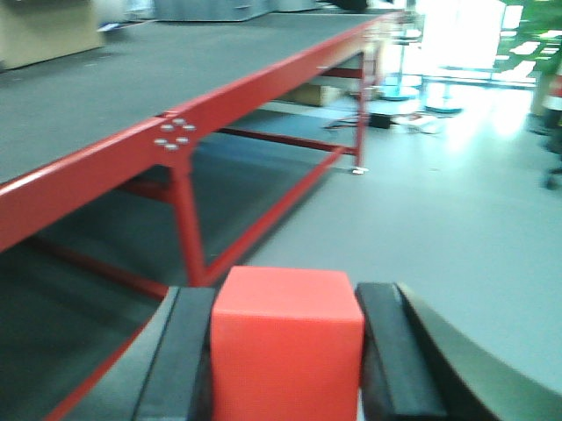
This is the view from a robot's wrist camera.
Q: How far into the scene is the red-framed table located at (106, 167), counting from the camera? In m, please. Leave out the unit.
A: 0.90
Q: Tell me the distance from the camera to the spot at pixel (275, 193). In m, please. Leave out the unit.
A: 2.21
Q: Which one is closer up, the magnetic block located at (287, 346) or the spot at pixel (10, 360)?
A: magnetic block located at (287, 346)
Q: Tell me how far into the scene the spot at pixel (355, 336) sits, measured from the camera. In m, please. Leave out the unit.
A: 0.10
